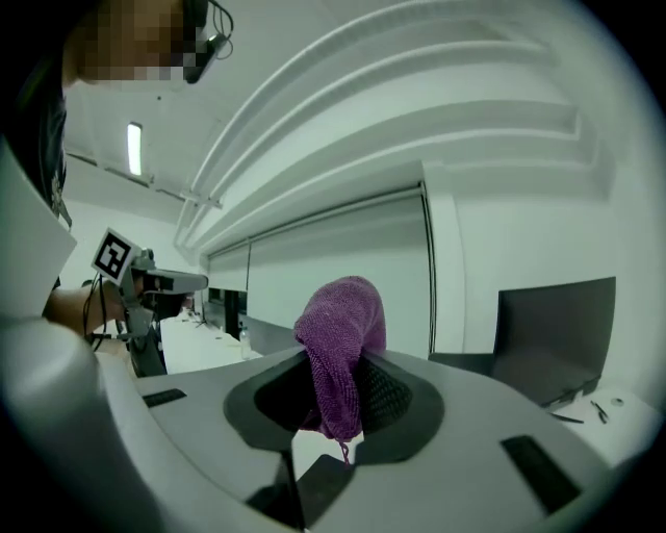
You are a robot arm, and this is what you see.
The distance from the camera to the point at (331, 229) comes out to 105.8 cm.
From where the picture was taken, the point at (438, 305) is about 51.2 cm away.
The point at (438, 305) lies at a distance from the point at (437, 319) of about 5.1 cm.
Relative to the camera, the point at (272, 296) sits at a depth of 131.7 cm.
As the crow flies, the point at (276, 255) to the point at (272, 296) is 36.3 cm.
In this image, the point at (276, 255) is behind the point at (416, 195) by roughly 57.7 cm.
